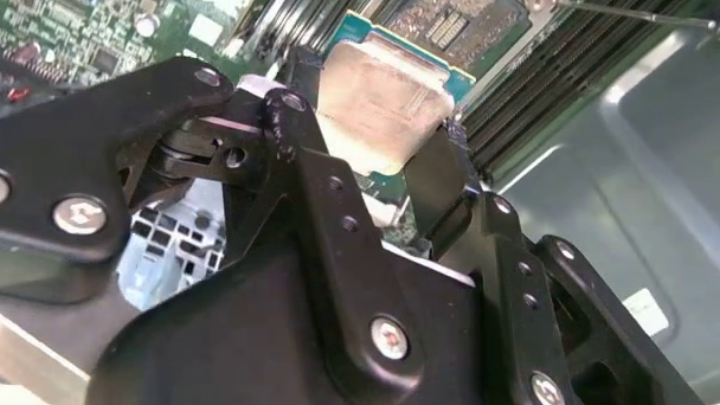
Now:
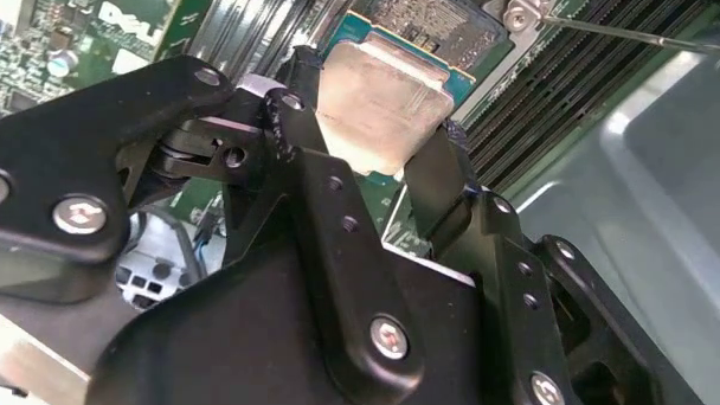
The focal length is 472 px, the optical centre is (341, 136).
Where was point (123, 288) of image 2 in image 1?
[170, 234]
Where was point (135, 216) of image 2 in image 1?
hidden
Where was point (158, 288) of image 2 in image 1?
[200, 237]
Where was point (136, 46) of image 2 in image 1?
[212, 13]
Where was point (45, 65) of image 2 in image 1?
[131, 26]
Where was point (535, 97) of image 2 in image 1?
[546, 70]
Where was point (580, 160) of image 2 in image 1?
[581, 126]
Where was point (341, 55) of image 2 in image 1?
moved
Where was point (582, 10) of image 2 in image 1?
out of view
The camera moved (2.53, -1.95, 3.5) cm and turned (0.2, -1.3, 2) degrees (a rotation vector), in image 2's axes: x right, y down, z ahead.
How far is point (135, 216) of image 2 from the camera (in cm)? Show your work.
In image 1: hidden, so can't triangulate
Depth by eye: about 25.4 cm
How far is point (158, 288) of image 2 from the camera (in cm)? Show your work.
In image 1: (200, 237)
Lens distortion: small
With the camera's turn undone = (200, 237) rotated by (-0.2, 1.3, -2) degrees = (215, 243)
Parallax in x = 215 - 158 = 57 px
Pixels from centre = 215 - 341 = -126 px
Depth = (focal length * move right - pixels from centre * move ahead) / parallax = (472 * 2.53 - (-126) * 3.5) / 57 = (1194.16 - (-441)) / 57 = 1635.16 / 57 = 28.7 cm
